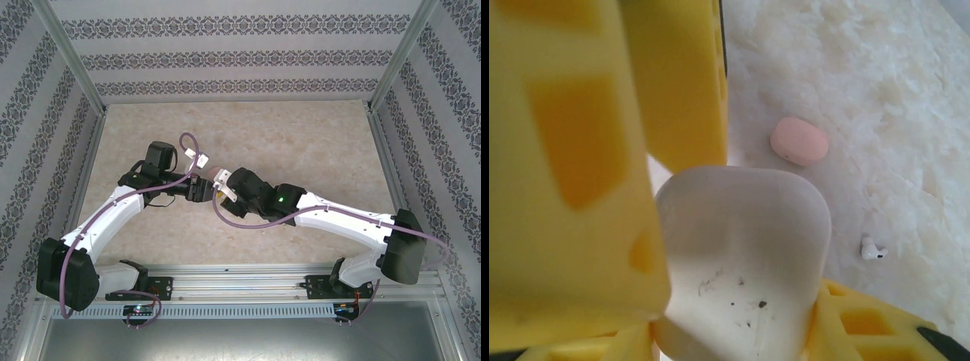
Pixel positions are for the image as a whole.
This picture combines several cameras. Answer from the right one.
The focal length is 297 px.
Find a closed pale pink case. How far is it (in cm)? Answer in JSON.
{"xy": [799, 141], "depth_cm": 30.0}
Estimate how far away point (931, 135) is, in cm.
37.5
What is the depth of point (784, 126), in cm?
30.2
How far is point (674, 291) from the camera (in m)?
0.07
